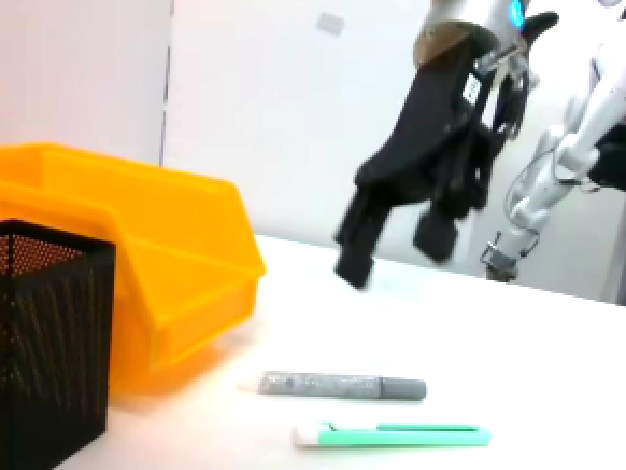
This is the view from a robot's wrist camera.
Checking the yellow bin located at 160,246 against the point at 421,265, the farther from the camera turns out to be the point at 421,265.
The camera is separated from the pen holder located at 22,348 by 31 centimetres.
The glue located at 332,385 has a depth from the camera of 45 centimetres.
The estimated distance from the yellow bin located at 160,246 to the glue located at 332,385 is 18 centimetres.
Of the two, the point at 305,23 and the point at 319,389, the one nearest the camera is the point at 319,389.
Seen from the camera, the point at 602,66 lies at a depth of 184 centimetres.
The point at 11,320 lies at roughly 30 centimetres from the camera.
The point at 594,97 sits 178 centimetres from the camera.
